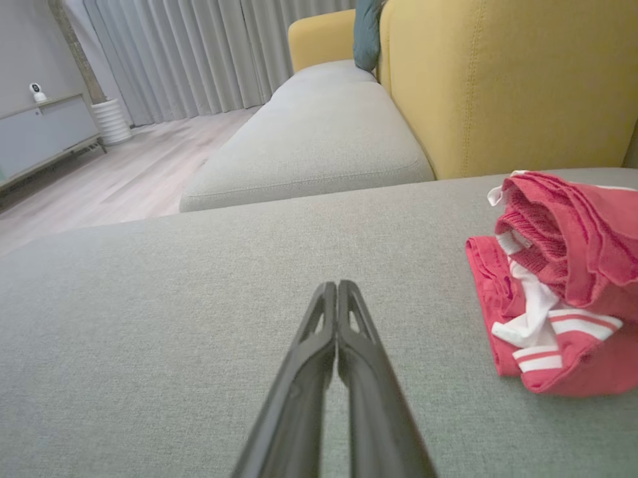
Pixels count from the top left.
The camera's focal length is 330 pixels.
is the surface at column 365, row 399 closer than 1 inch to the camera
nope
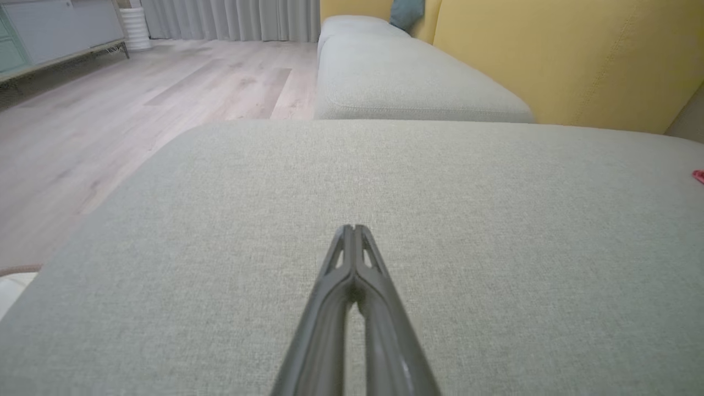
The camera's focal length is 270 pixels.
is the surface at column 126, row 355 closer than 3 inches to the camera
nope
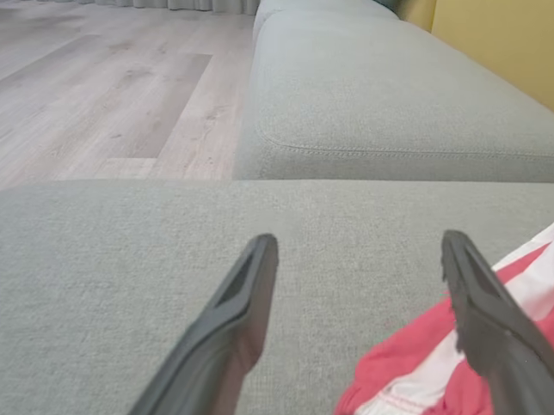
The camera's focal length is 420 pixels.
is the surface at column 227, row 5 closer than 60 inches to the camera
nope
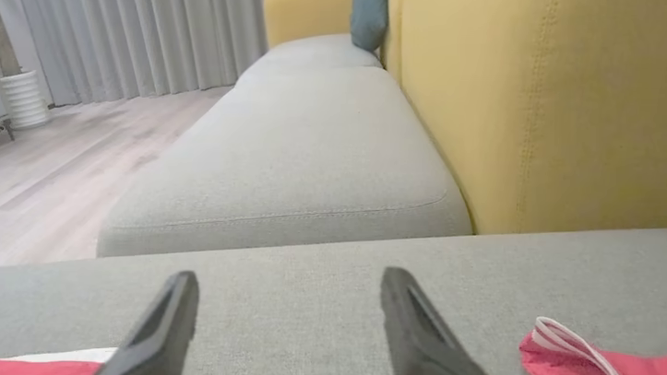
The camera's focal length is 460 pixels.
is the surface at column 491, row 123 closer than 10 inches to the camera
nope
